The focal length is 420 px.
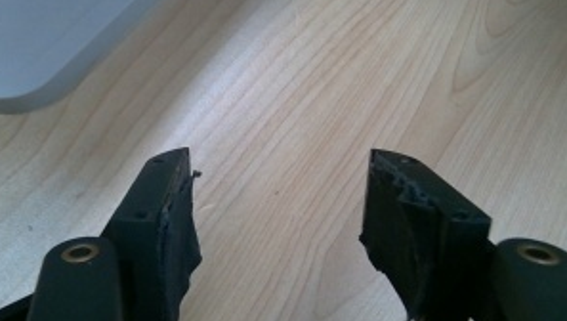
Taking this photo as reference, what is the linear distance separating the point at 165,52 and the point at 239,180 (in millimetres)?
62

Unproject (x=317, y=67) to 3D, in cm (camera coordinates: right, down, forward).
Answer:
(1.5, -4.1, 19.0)

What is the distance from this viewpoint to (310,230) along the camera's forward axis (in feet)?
0.54

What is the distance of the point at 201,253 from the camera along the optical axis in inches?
5.79

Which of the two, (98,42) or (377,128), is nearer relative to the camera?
(98,42)

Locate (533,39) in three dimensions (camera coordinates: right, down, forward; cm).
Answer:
(13.4, -6.5, 24.1)

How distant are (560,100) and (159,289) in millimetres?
236

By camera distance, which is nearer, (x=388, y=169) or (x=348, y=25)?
(x=388, y=169)

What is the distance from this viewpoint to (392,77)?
201mm

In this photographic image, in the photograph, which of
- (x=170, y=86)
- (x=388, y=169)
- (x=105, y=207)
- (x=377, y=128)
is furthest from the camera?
(x=377, y=128)

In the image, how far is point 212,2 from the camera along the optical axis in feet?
0.60

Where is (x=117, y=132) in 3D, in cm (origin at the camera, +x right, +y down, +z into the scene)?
(-6.3, -1.0, 15.1)

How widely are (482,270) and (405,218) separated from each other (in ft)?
0.05

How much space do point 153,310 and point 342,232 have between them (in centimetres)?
10.7

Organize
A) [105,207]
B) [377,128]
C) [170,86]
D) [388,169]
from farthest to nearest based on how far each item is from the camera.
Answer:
[377,128], [170,86], [105,207], [388,169]

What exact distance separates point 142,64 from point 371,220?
11.1 cm

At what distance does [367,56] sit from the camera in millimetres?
201

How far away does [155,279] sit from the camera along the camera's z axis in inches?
2.78

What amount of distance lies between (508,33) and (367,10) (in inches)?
3.27

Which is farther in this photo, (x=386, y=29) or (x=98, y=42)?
(x=386, y=29)

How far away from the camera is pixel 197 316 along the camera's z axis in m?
0.14

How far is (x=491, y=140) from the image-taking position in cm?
20.8

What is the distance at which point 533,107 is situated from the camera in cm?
22.3
